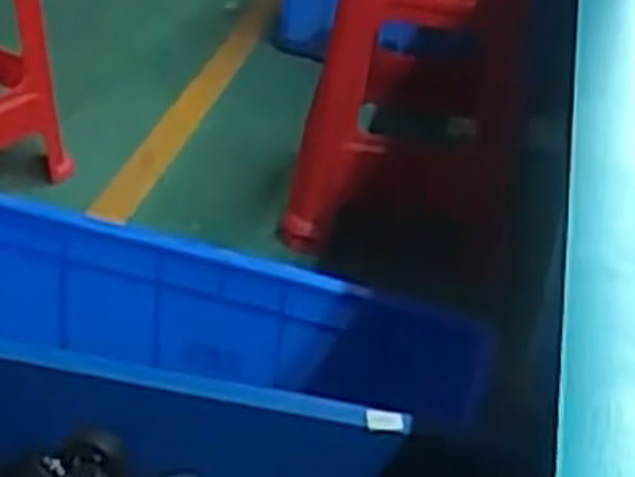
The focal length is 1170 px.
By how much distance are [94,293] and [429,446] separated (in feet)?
2.399

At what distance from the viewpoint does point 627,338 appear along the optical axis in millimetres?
513

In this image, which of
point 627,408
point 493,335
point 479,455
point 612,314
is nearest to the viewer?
point 627,408

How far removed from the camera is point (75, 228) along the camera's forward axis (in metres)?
1.266

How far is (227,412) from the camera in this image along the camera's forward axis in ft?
2.198

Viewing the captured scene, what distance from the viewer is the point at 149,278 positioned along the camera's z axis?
126.5 cm

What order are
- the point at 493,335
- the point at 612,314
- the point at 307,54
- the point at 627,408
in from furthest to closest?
1. the point at 307,54
2. the point at 493,335
3. the point at 612,314
4. the point at 627,408

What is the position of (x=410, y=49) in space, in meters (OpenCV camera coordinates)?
(0.192, -0.385, 2.377)

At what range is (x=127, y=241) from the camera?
4.080ft

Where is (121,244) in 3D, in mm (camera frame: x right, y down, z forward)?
(-208, 7, 1255)

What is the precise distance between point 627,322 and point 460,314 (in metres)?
0.634

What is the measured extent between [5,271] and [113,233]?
0.550 ft

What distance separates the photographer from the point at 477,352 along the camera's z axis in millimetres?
1179

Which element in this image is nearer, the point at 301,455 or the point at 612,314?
the point at 612,314

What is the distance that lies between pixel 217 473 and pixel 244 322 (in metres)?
0.579

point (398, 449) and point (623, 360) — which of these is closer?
point (623, 360)

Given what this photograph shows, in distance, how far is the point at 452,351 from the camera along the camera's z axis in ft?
3.895

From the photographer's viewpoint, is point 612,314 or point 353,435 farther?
point 353,435

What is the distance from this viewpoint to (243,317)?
125.0 centimetres

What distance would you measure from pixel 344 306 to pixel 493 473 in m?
0.559

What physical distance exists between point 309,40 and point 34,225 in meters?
1.487

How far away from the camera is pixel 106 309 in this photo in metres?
1.315

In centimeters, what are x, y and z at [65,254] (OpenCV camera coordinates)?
(-27.3, 1.7, 128.8)
